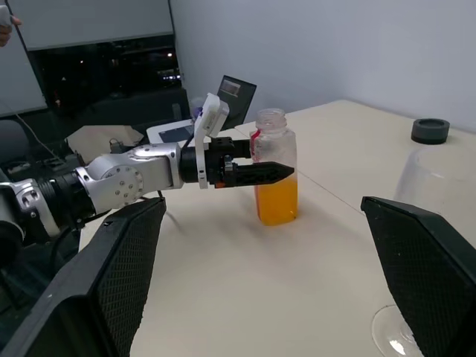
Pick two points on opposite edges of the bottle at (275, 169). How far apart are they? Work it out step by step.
Actual span ≈ 15.5 cm
Endpoints: (270, 109), (280, 224)
Span in pixels = √((280 − 270)² + (224 − 109)²) = 115 px
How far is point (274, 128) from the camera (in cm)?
36.2
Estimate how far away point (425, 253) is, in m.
0.07
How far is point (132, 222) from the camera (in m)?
0.07
